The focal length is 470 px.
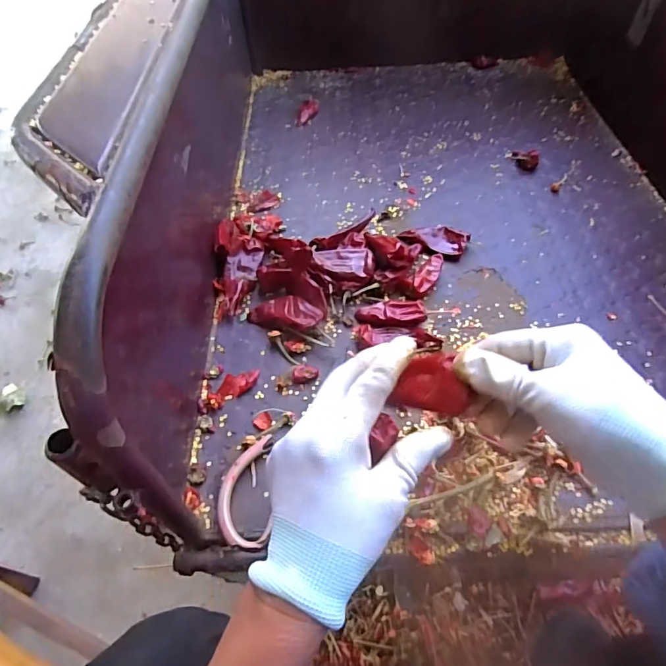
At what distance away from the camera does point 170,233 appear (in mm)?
571

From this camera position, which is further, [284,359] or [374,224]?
[374,224]

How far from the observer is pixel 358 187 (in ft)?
2.00

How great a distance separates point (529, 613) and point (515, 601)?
0.02 meters

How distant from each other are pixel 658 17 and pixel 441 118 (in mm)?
276

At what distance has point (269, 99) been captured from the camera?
0.76m

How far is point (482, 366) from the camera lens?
0.930 ft

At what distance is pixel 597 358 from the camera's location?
10.73 inches

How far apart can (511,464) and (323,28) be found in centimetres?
78.4

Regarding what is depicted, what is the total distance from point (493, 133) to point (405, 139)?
0.13 meters

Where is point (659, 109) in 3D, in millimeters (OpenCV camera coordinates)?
(399, -274, 573)

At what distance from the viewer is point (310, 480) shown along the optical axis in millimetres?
247

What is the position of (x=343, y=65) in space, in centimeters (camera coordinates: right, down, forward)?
(1.9, -48.9, 85.6)

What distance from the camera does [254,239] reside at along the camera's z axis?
1.715ft

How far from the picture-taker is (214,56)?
0.58 meters

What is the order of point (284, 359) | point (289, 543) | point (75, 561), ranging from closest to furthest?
point (289, 543), point (284, 359), point (75, 561)

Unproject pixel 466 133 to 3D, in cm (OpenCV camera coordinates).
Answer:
(19.5, -29.1, 68.3)

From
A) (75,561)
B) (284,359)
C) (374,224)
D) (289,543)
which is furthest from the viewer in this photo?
(75,561)

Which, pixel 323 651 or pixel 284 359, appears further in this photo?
pixel 323 651

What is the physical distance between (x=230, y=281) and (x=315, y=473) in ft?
0.99

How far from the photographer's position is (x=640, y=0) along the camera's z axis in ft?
1.96

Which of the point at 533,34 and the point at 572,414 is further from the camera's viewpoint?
the point at 533,34

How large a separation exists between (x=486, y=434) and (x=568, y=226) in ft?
1.20
